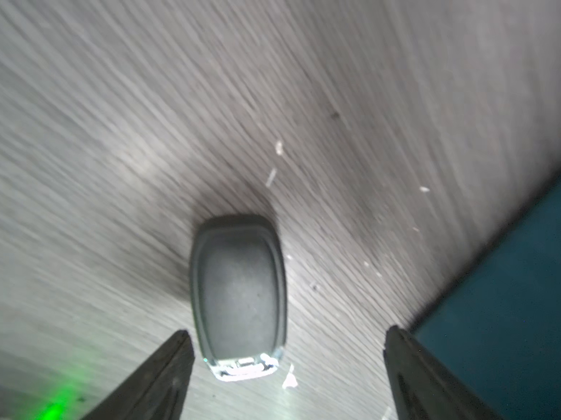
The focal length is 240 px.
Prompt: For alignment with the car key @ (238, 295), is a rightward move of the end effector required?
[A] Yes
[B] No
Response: B

